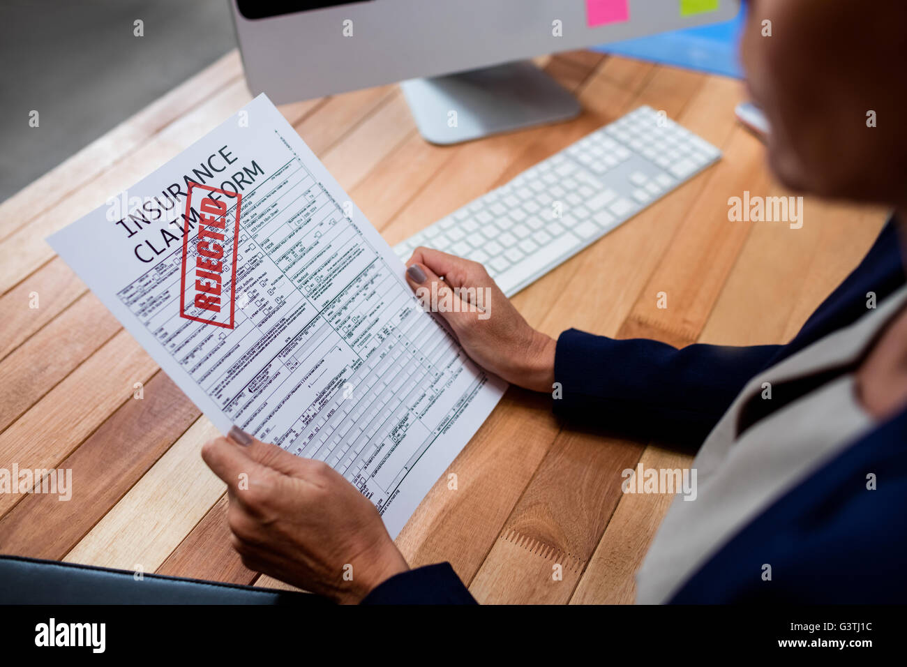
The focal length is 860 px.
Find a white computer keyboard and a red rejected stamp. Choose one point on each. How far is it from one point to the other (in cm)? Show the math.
White computer keyboard: pixel (571, 199), depth ≈ 82.9 cm
Red rejected stamp: pixel (211, 258), depth ≈ 57.5 cm
Difference across the image ≈ 28.6 cm
Depth difference = 82.9 − 57.5 = 25.4 cm
Distance = √(difference across the image² + depth difference²) = √(28.6² + 25.4²) = 38.3 cm
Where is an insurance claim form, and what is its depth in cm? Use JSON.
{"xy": [284, 310], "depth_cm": 59.8}
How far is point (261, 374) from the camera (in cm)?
58.0
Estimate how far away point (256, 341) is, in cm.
58.2
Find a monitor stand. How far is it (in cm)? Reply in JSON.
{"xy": [486, 102], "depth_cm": 94.4}
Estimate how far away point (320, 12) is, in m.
0.785
